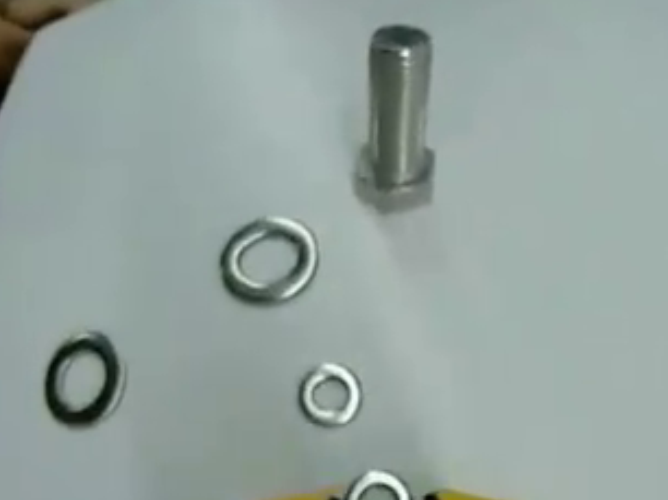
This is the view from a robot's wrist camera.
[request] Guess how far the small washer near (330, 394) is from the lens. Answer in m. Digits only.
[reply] 0.14
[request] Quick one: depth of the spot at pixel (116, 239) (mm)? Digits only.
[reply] 181
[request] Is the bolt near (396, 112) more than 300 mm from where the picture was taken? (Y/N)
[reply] N
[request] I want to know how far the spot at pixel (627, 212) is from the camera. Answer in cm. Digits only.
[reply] 17
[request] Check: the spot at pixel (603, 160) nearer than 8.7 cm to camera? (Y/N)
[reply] N
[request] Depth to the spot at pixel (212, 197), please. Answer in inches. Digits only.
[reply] 7
